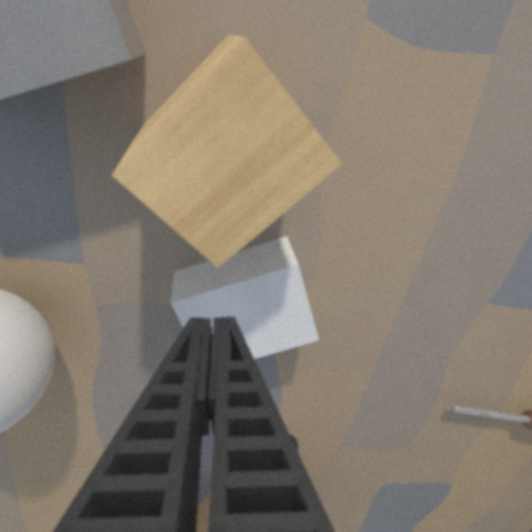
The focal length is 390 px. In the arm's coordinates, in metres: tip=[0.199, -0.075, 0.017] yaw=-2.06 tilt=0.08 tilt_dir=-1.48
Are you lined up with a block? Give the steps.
Block: pixel (251, 297)
Spot straight below the gripper: (212, 299)
Offset right in the picture ≈ 0.015 m
Offset up in the picture ≈ 0.000 m
Picture right, in the arm's axes = (cos(yaw), sin(yaw)) = (cos(-2.06), sin(-2.06)) = (-0.470, -0.883)
Picture up, in the arm's axes = (-sin(yaw), cos(yaw)) = (0.883, -0.470)
Move = offset right · picture right + offset up · picture up = 0.015 · (-0.470, -0.883) + 0.000 · (0.883, -0.470) = (-0.007, -0.013) m
New position = tip + move = (0.199, -0.075) + (-0.007, -0.013) = (0.192, -0.088) m
Length of the move = √((-0.007)² + (-0.013)²) = 0.015 m
Lined up (within 0.02 m)? 0.015 < 0.02, so yes
